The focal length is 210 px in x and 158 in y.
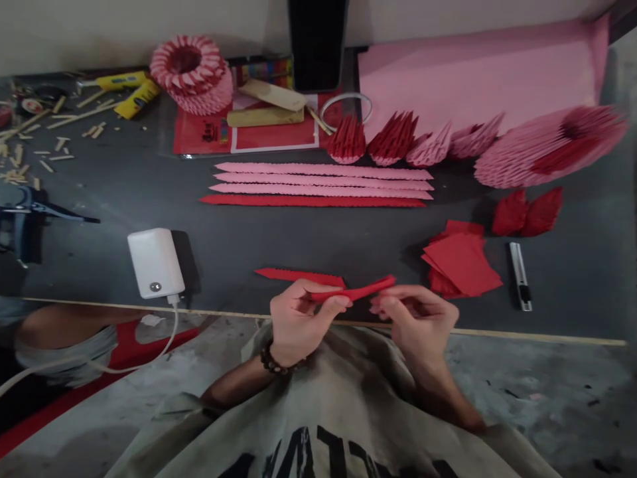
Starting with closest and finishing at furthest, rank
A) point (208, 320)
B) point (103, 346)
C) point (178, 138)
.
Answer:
point (178, 138) < point (103, 346) < point (208, 320)

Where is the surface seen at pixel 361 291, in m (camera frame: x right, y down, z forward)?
(0.048, 0.080, 0.245)

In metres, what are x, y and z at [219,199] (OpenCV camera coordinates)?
(-0.175, -0.091, 0.353)

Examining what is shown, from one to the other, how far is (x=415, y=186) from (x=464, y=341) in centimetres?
109.5

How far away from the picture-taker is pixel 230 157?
1.187ft

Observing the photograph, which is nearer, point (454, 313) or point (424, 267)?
point (454, 313)

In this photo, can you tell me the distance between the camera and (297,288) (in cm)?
24.3

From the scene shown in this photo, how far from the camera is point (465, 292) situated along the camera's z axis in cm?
31.7

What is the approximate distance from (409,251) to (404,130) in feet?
0.702

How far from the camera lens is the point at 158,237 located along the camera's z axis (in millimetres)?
328

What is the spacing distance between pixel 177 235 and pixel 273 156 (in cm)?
25.0

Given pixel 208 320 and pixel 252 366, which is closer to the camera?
pixel 252 366

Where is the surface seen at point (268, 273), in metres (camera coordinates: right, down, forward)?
(-0.084, 0.075, 0.334)

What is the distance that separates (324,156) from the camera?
354mm

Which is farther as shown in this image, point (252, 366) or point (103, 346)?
point (103, 346)

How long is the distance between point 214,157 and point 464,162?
1.338 ft

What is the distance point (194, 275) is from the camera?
1.136 ft

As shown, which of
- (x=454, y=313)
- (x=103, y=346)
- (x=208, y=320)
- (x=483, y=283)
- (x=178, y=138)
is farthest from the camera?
(x=208, y=320)

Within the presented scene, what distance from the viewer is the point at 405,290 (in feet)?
0.839

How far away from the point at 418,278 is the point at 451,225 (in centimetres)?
11.8

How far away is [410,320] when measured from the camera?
0.234 m

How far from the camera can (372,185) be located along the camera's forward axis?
34.8cm

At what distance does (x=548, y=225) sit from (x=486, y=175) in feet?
0.415
